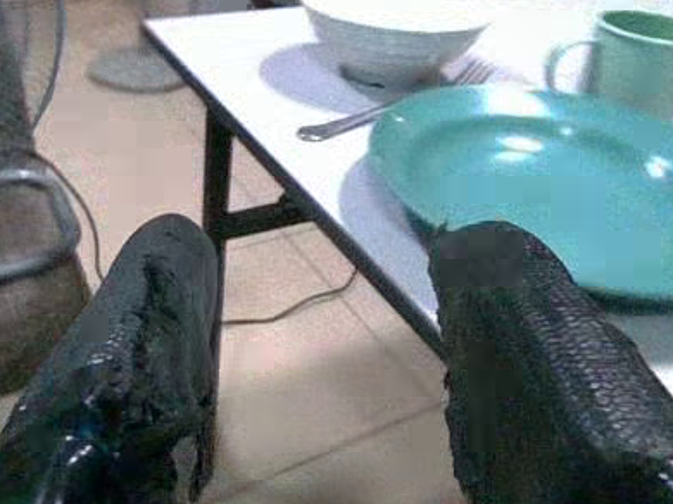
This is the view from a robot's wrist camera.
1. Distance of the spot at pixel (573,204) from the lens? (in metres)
0.444 metres
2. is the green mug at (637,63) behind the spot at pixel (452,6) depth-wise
no
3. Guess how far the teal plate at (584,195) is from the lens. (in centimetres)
45.0 centimetres
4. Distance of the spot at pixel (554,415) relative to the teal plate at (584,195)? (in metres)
0.412 metres
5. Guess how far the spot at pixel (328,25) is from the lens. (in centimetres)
53.3 centimetres
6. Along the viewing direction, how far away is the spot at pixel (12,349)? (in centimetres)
69.9 centimetres
